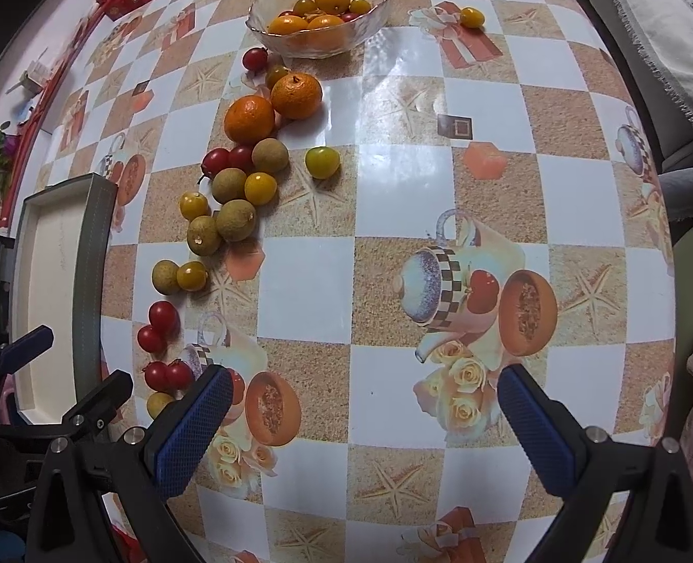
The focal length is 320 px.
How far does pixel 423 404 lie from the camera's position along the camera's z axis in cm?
17.9

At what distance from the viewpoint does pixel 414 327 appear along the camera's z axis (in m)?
0.185

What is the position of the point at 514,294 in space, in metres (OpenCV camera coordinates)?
(0.103, 0.008, 0.175)

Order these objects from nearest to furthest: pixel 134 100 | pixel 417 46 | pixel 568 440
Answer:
1. pixel 568 440
2. pixel 417 46
3. pixel 134 100

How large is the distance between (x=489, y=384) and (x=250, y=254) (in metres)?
0.177

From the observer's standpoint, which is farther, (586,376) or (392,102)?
(392,102)

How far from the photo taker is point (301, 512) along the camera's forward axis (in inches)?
7.25

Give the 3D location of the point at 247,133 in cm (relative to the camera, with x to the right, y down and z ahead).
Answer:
(-7.0, -10.2, 19.5)

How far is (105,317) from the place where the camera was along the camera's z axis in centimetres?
23.2

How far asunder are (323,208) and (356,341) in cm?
8.8

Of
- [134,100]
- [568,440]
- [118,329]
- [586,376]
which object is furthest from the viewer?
[134,100]

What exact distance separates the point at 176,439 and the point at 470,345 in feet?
0.534

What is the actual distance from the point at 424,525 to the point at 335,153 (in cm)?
26.2

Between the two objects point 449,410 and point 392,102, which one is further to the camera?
point 392,102

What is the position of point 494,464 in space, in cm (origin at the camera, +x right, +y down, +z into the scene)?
(9.4, 12.1, 16.4)

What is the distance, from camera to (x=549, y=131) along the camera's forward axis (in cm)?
17.7

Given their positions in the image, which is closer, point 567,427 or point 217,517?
point 567,427

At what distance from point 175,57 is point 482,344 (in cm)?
41.7

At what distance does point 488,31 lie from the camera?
0.194 metres

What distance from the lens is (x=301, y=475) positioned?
18.7 cm

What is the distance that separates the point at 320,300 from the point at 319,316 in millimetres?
10

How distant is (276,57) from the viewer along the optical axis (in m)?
0.227

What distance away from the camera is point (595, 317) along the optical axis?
157 mm
